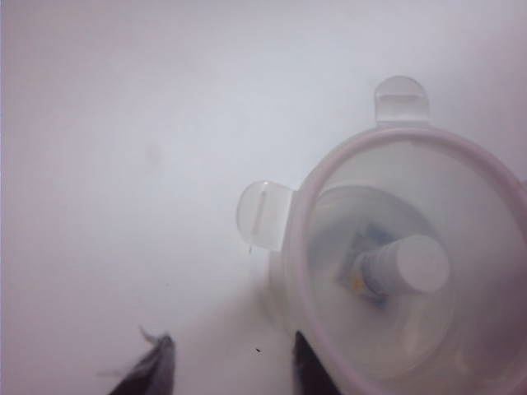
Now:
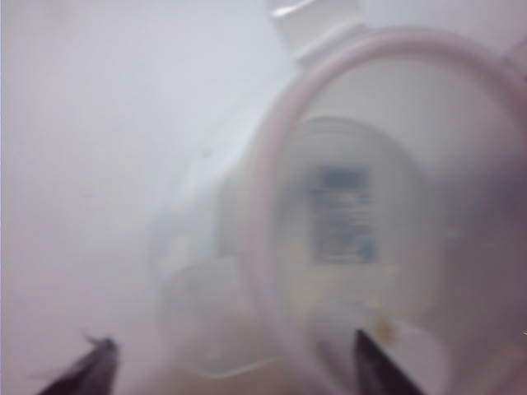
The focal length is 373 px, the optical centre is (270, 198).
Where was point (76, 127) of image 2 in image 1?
[159, 236]
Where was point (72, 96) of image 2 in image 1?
[158, 215]
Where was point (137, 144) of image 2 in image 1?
[199, 246]
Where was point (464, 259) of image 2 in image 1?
[469, 333]
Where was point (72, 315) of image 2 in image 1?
hidden
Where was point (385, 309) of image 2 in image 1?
[399, 378]
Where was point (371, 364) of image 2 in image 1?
on the gripper
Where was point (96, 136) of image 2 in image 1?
[172, 241]
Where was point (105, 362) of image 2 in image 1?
on the gripper
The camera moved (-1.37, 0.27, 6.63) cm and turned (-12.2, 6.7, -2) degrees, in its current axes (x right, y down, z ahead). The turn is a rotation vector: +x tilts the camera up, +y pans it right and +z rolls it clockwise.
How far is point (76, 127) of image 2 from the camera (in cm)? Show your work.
In image 1: (159, 236)
Lens distortion: small
With the camera's turn undone = (159, 236) rotated by (12.2, -6.7, 2) degrees = (109, 151)
Disparity in x = 109 - 76 = 33 px
Pixels from centre = 109 - 270 = -161 px
Depth = (focal length * move right - pixels from centre * move ahead) / disparity = (373 * (-1.37) - (-161) * 6.63) / 33 = (-511.01 - (-1067.43)) / 33 = 556.42 / 33 = 16.9 cm
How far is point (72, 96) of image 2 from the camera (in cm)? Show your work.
In image 1: (158, 215)
Lens distortion: small
With the camera's turn undone = (158, 215) rotated by (12.2, -6.7, 2) degrees = (107, 129)
Disparity in x = 107 - 72 = 35 px
Pixels from centre = 107 - 270 = -163 px
Depth = (focal length * move right - pixels from centre * move ahead) / disparity = (373 * (-1.37) - (-163) * 6.63) / 35 = (-511.01 - (-1080.69)) / 35 = 569.68 / 35 = 16.3 cm
